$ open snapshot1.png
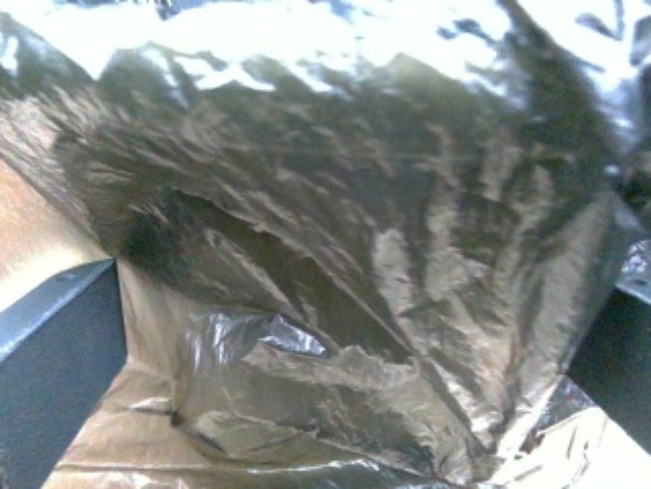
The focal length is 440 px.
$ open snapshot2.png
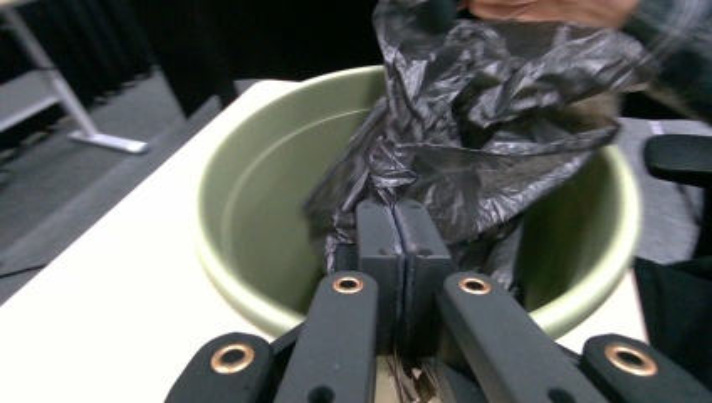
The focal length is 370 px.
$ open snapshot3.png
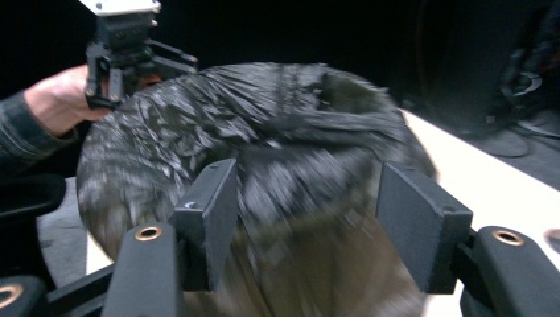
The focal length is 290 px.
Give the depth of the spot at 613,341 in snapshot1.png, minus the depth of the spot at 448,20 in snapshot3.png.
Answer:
-130.8 centimeters
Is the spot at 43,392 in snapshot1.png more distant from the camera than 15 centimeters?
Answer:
no
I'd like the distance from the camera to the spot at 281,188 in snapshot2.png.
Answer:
roughly 26.6 centimeters
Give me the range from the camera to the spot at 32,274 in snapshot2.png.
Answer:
roughly 128.4 centimeters
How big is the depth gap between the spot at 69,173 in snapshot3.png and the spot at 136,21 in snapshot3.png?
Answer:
roughly 94.9 centimeters
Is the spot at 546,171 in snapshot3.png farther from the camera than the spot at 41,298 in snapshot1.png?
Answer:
yes
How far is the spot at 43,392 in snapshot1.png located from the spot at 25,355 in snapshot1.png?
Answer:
roughly 0.9 centimeters
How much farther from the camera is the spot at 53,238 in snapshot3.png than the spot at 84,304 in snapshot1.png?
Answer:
116.9 centimeters
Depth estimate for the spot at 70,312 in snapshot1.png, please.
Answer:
roughly 7.0 centimeters
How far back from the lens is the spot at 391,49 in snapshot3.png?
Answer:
roughly 157.7 centimeters
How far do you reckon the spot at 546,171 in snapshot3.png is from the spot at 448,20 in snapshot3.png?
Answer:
roughly 87.8 centimeters
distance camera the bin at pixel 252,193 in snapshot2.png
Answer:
roughly 24.1 centimeters
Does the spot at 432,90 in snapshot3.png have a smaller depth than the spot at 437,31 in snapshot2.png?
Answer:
no
